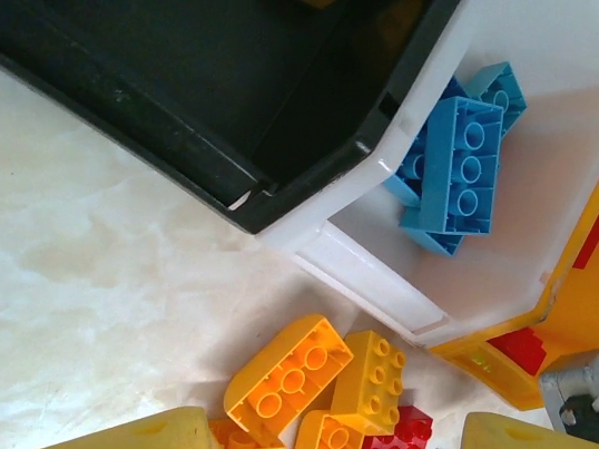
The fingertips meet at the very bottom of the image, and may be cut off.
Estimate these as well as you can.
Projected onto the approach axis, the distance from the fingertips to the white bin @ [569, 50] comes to 19.2 cm.
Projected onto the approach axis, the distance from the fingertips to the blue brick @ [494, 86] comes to 19.5 cm.
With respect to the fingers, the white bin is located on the right.
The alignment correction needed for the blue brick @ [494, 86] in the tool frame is 8.8 cm right and 5.8 cm up.
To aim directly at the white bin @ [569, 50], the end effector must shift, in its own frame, up.
